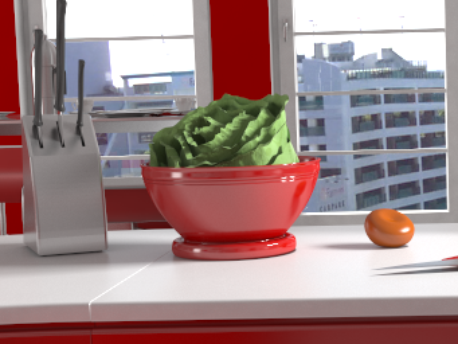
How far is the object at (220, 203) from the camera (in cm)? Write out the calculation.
Opposite edges: (142, 178), (319, 172)
Actual size ≈ 22.7 cm
Size in pixels = sqrt((319 - 142)^2 + (178 - 172)^2) = 177 px
Focal length ≈ 1190 px
Distance from the camera = focal length * actual size / size in pixels = 1190 * 22.7 / 177 = 152.6 cm
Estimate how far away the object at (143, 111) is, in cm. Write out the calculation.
Opposite edges: (114, 112), (179, 111)
Actual size ≈ 24.1 cm
Size in pixels = sqrt((179 - 114)^2 + (112 - 111)^2) = 65 px
Distance from the camera = focal length * actual size / size in pixels = 1190 * 24.1 / 65 = 441.2 cm
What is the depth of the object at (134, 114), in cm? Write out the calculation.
Opposite edges: (92, 113), (167, 113)
Actual size ≈ 24.5 cm
Size in pixels = 167 - 92 = 75 px
Distance from the camera = focal length * actual size / size in pixels = 1190 * 24.5 / 75 = 388.7 cm
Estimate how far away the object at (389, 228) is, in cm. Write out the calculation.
Opposite edges: (364, 227), (414, 227)
Actual size ≈ 6.5 cm
Size in pixels = 414 - 364 = 50 px
Distance from the camera = focal length * actual size / size in pixels = 1190 * 6.5 / 50 = 154.7 cm
